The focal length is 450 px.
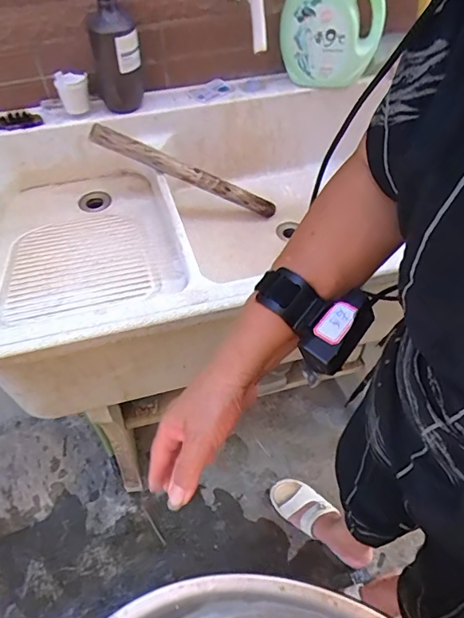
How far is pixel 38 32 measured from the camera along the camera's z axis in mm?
866

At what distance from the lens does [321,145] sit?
1026 millimetres

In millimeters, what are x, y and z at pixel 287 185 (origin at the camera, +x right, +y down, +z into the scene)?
(128, -285, 1049)

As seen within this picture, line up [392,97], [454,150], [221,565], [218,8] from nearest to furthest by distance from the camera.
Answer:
1. [454,150]
2. [392,97]
3. [218,8]
4. [221,565]

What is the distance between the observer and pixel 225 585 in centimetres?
35.9

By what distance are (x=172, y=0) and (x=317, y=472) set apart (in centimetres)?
111.4

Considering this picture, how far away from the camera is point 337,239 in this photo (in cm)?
36.4

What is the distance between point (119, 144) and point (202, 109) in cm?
21.6

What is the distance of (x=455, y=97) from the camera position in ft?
0.785

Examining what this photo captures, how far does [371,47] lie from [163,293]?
0.692 m

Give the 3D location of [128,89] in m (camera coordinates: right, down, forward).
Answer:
(-0.196, -0.418, 0.853)

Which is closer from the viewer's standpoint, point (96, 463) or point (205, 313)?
point (205, 313)

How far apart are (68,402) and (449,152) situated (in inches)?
24.58

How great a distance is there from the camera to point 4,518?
1.121 metres

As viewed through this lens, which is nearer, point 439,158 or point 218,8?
point 439,158

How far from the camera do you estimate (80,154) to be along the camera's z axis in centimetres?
90.9

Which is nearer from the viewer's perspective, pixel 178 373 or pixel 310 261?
pixel 310 261

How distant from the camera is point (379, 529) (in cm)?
81.0

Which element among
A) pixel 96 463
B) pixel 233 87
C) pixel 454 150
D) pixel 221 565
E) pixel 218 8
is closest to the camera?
pixel 454 150

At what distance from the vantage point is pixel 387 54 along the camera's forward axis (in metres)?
0.938

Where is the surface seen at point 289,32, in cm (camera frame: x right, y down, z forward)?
(11.2, -54.6, 89.1)

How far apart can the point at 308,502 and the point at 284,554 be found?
129 mm

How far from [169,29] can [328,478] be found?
3.573 feet
